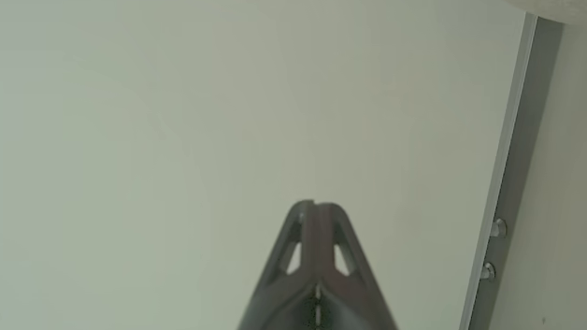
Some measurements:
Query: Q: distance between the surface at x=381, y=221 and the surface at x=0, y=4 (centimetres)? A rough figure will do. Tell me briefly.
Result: About 64 cm apart.
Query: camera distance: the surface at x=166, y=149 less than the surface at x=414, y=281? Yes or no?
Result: yes
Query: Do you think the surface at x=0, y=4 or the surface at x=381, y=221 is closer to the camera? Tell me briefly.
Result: The surface at x=0, y=4 is closer.
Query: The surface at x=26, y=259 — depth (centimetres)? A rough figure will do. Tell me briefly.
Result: Close to 75 cm.
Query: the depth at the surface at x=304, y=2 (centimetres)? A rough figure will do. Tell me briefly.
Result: Estimated at 65 cm.
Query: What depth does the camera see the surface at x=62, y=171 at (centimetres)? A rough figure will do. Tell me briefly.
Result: Roughly 70 cm.
